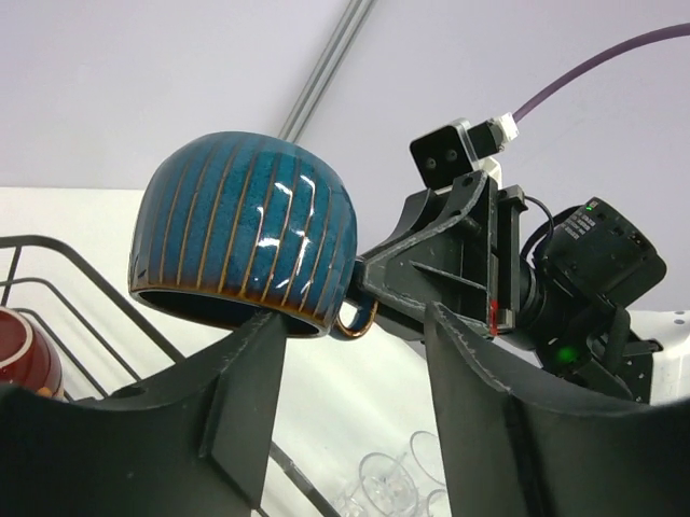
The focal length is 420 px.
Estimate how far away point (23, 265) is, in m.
0.43
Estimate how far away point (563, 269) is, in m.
0.29
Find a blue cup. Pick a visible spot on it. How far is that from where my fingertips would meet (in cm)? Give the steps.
Where the fingertips would meet: pixel (353, 313), depth ≈ 14.9 cm
Blue cup: pixel (245, 231), depth ≈ 13.5 cm
Forward = object depth - fingertip depth = 13.5 - 14.9 = -1.4 cm
Right of the fingertips ≈ -3.5 cm
Down from the fingertips ≈ -2.8 cm
Distance = √(forward² + right² + down²) = √((-1.4)² + (-3.5)² + (-2.8)²) = 4.7 cm
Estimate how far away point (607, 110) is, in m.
0.62
